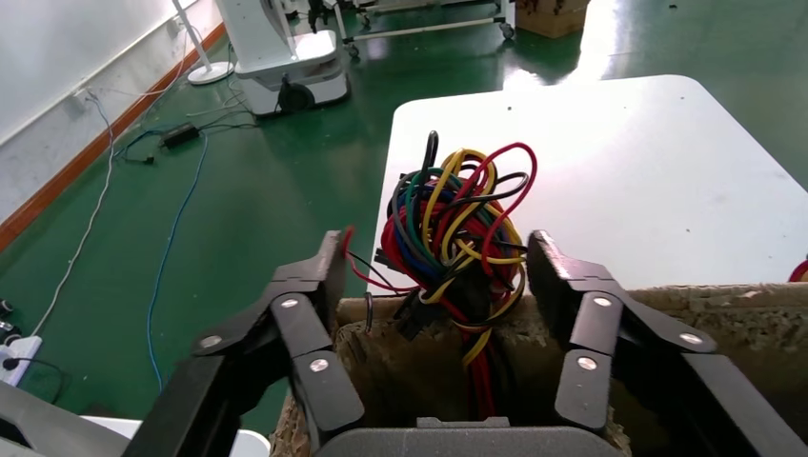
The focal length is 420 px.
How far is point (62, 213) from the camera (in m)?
2.085
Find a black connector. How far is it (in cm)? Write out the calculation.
Position in the image: (183, 132)
Edges: (162, 142), (197, 127)
Span in pixels = √((197 - 162)² + (142 - 127)²) = 38 px
Real span ≈ 20.9 cm
Distance from the camera = focal length × real span / span in pixels = 420 × 20.9 / 38 = 231.0 cm
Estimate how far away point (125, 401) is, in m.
1.306
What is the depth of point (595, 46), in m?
2.206
